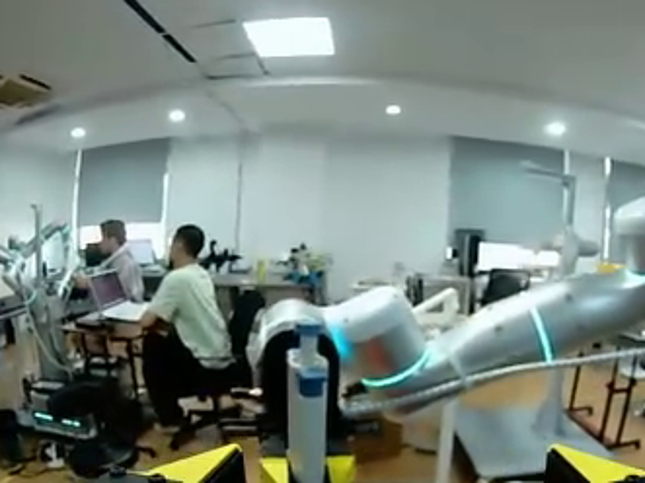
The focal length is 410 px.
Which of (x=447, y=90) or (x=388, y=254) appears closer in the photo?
(x=447, y=90)

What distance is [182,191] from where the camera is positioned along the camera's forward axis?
5.32 metres

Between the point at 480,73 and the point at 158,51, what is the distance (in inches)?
103.36

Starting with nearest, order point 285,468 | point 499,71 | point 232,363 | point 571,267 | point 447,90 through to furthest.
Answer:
1. point 285,468
2. point 571,267
3. point 232,363
4. point 499,71
5. point 447,90

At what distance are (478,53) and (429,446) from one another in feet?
9.19

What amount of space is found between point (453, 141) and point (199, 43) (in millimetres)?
3479

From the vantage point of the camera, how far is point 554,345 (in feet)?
1.42

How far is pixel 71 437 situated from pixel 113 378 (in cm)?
46.7

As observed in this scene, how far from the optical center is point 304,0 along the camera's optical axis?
7.457 ft

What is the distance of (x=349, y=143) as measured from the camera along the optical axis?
16.851 feet

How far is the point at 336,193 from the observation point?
513.5 centimetres

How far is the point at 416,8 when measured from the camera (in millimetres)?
2289

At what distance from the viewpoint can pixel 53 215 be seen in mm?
5174

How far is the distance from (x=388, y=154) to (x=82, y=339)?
4118 mm

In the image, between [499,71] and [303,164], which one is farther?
[303,164]

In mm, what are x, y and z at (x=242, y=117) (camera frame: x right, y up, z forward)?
(-952, 1442, 4613)

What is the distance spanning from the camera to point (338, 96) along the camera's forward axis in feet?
12.66

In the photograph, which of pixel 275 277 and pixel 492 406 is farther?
pixel 275 277

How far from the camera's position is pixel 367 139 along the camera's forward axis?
512.5 centimetres

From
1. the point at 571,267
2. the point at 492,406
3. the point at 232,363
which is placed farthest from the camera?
the point at 492,406

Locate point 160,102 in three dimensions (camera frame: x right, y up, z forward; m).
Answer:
(-1.673, 1.441, 3.835)

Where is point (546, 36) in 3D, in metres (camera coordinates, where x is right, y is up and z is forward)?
(1.428, 1.470, 2.269)

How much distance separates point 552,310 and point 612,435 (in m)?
2.44
